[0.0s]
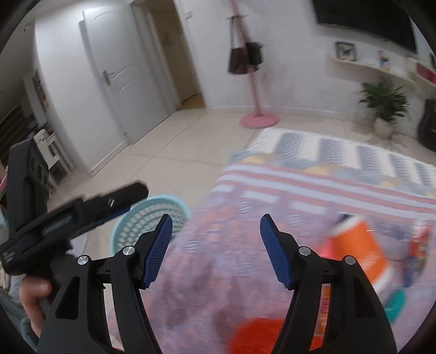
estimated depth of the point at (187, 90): 2.91 m
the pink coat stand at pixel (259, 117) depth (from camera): 1.49 m
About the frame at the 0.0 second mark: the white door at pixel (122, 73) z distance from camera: 1.51 m
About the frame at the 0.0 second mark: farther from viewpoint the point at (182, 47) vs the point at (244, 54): The point at (182, 47)
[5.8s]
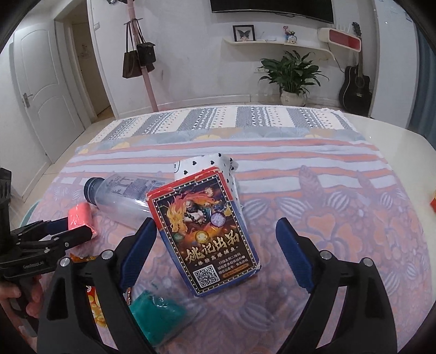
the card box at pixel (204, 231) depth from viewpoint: 0.11 m
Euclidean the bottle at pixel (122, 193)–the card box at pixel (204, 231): 0.10 m
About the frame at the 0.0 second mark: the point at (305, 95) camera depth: 1.29 m
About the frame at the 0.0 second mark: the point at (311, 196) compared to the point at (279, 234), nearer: The point at (279, 234)
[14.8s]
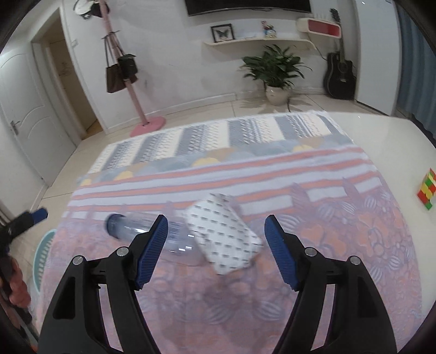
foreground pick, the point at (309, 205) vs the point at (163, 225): The point at (163, 225)
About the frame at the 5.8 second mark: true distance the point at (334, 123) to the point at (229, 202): 0.34 m
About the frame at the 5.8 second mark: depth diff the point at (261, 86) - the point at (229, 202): 1.24 m
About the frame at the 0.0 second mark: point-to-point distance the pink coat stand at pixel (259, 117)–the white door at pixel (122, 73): 1.68 m
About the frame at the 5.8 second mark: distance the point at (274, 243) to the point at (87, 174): 0.35 m
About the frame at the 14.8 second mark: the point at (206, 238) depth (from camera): 0.17 m
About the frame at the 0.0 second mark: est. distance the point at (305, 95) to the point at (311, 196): 1.43 m
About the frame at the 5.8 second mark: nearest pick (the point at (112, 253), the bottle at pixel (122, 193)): The point at (112, 253)
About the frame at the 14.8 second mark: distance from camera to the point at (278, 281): 0.16 m
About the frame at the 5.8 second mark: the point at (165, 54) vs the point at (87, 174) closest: The point at (87, 174)
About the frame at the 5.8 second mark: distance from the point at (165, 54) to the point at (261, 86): 0.95 m
